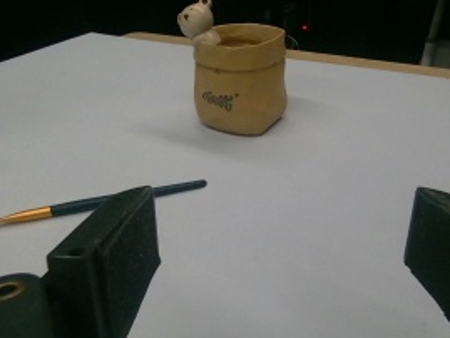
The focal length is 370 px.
A gripper closing on the pot located at (238, 77) needs an opening of about 0.076 meters.
From where the picture was taken, the pot located at (238, 77) is about 0.289 meters away.
